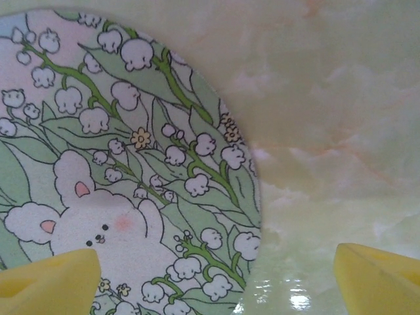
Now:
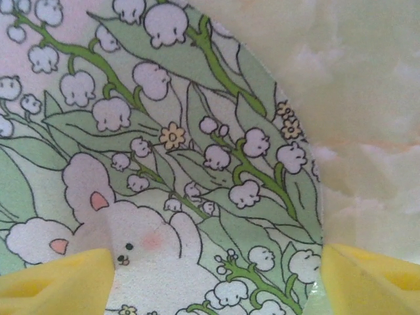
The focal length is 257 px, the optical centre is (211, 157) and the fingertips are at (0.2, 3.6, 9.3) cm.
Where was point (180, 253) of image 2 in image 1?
[146, 233]
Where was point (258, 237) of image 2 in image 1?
[208, 220]
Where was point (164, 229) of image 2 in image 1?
[133, 213]
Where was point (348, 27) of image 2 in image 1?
[274, 58]
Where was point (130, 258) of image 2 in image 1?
[105, 237]
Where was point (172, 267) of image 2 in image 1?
[139, 245]
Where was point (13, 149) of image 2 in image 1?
[15, 146]
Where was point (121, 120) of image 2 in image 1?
[101, 125]
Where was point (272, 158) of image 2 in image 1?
[217, 157]
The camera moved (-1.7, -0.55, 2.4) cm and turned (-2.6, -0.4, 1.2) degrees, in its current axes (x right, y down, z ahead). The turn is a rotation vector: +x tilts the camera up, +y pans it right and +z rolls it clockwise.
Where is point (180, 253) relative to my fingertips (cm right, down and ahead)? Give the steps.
In image 1: (146, 233)
Lens distortion: small
Corrected for the turn = (146, 233) rotated by (2.6, 0.4, -1.2) degrees = (150, 222)
Disparity in y = 222 - 253 = -31 px
Pixels from centre = 222 - 157 = 65 px
Depth = (focal length · move down - pixels from centre · move ahead) / disparity = (257 · (-0.55) - 65 · 2.4) / (-31) = (-141.35 - 156) / (-31) = -297.35 / (-31) = 9.6 cm
Right of the camera = (x - centre x) · depth / focal length = (180 - 211) · 9.6 / 257 = -1.2 cm
Down from the camera = (y - centre y) · depth / focal length = (253 - 157) · 9.6 / 257 = 3.6 cm
From the fingertips = (right, down, depth) - fingertips = (-1.2, 3.6, 9.6) - (0.2, 3.6, 9.3) = (-1.4, 0.0, 0.3) cm
Would closing now pinch that exact spot? yes
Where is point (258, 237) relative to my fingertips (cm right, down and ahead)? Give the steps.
In image 1: (208, 220)
Lens distortion: small
Corrected for the turn = (208, 220) rotated by (2.6, 0.4, -1.2) degrees = (211, 208)
Disparity in x = 211 - 258 = -47 px
Pixels from centre = 211 - 211 = 0 px
Depth = (focal length · move right - pixels from centre · move ahead) / disparity = (257 · (-1.7) - 0 · 2.4) / (-47) = (-436.9 - 0) / (-47) = -436.9 / (-47) = 9.3 cm
Right of the camera = (x - centre x) · depth / focal length = (258 - 211) · 9.3 / 257 = 1.7 cm
Down from the camera = (y - centre y) · depth / focal length = (237 - 157) · 9.3 / 257 = 2.9 cm
From the fingertips = (right, down, depth) - fingertips = (1.7, 2.9, 9.3) - (0.2, 3.6, 9.3) = (1.5, -0.7, 0.0) cm
Would closing now pinch that exact spot? yes
